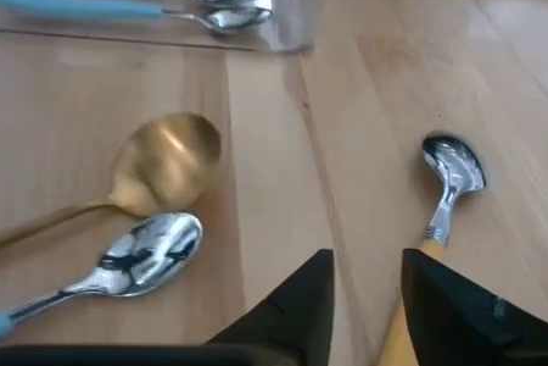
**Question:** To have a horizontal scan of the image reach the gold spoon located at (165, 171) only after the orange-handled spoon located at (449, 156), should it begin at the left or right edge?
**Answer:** right

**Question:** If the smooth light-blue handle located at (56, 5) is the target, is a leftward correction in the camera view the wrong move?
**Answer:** no

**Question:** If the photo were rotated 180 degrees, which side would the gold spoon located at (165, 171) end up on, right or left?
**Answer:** right

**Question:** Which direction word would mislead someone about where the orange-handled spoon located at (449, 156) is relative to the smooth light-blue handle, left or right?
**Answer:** left

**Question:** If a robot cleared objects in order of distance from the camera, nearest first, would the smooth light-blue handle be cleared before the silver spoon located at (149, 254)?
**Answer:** no

